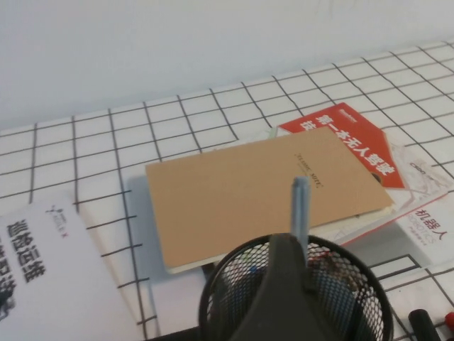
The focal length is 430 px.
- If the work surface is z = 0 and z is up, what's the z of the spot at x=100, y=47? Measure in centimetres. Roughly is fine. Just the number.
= 9
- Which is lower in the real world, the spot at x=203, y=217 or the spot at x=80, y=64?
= spot at x=203, y=217
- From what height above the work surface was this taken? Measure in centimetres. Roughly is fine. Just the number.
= 31
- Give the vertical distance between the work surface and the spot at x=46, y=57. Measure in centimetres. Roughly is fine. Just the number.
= 9
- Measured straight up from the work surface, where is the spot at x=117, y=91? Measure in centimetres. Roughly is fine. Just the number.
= 2
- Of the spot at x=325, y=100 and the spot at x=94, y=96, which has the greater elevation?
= spot at x=94, y=96
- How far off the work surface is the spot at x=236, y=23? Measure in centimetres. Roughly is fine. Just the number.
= 9
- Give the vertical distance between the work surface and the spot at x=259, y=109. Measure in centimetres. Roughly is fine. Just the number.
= 0
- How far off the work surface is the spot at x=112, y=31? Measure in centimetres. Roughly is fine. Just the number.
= 10
